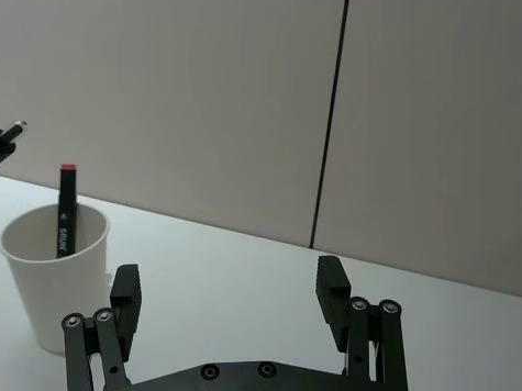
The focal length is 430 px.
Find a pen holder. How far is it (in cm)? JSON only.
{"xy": [56, 288], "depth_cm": 37.1}
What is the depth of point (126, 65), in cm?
51.6
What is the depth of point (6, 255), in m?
0.358
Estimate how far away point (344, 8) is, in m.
0.403
